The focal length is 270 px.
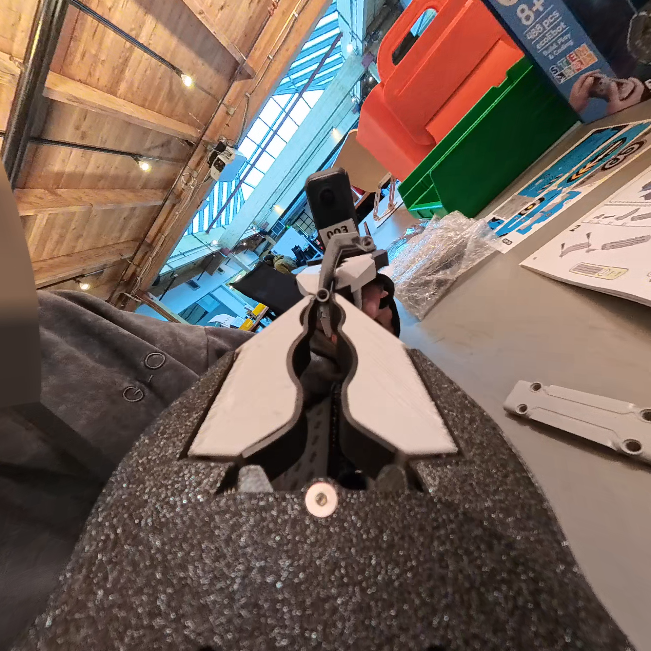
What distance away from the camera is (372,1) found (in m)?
4.93

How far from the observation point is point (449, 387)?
0.264ft

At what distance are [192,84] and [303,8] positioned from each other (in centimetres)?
196.4

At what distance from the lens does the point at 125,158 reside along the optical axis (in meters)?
3.71

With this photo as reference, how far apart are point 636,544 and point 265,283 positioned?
142.6 centimetres

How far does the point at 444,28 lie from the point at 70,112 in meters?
3.90

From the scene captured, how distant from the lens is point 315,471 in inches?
10.17

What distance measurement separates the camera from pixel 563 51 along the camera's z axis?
306 mm

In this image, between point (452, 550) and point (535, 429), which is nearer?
point (452, 550)

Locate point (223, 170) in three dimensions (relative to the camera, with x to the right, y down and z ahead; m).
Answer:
(-1.623, -2.473, 4.365)

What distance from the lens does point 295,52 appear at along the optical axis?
4062 mm

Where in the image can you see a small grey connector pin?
[322,295]

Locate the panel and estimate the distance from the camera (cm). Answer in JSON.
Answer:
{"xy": [576, 415], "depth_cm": 14.0}

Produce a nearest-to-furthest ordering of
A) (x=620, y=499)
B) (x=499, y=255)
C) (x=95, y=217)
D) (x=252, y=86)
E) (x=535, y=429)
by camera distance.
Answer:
1. (x=620, y=499)
2. (x=535, y=429)
3. (x=499, y=255)
4. (x=95, y=217)
5. (x=252, y=86)

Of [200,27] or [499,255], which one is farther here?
[200,27]

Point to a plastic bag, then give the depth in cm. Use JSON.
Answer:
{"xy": [440, 253], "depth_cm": 32.6}

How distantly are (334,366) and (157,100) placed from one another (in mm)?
4789

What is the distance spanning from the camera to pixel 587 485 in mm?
125

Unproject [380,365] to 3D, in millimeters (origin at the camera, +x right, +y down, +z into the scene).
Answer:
(18, 13, 89)

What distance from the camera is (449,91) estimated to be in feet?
1.80
